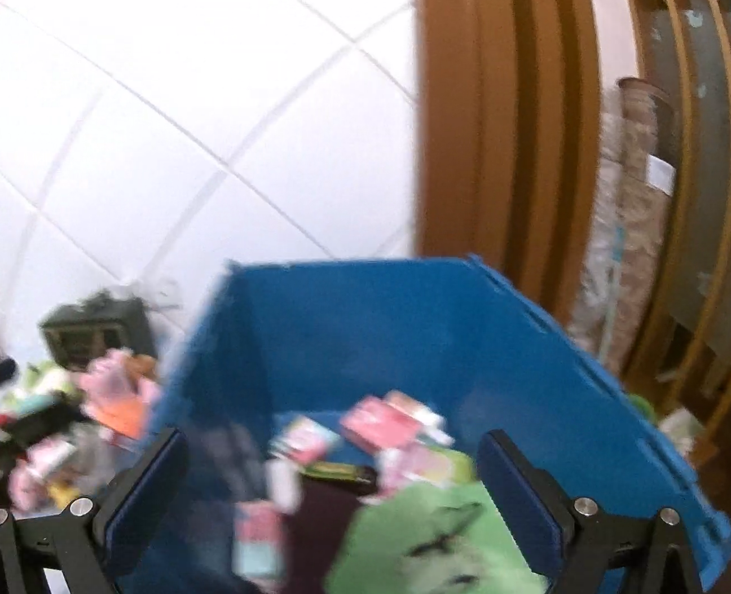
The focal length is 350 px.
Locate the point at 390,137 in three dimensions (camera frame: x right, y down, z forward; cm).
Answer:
(6.6, -39.0, 78.5)

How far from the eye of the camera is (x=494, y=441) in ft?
0.32

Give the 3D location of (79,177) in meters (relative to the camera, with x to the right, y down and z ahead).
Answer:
(-0.667, -0.306, 0.581)

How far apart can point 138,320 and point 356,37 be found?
833mm

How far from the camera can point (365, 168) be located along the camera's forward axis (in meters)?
0.80

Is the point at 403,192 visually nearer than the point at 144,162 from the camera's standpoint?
No

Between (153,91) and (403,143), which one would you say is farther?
(403,143)

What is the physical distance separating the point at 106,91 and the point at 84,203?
28.0 centimetres

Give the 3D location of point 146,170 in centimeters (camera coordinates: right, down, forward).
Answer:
(-49.2, -30.3, 64.2)

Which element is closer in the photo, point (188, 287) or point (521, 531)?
point (521, 531)

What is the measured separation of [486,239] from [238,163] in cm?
59.9

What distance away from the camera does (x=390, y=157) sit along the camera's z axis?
806 mm

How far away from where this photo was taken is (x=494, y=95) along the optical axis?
64.0 centimetres

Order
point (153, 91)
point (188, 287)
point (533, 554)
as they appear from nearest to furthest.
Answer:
point (533, 554) → point (153, 91) → point (188, 287)

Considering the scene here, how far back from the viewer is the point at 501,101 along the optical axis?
2.109 ft

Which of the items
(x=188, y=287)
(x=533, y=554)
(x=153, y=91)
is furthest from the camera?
(x=188, y=287)

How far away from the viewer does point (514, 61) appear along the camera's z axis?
60.6 centimetres

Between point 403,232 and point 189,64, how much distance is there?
684mm

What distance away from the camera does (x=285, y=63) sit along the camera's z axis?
64.4 centimetres

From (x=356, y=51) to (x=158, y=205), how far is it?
587 mm

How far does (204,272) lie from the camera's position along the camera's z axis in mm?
783

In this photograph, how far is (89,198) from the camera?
0.61m

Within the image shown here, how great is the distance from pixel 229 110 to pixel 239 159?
12.2 centimetres
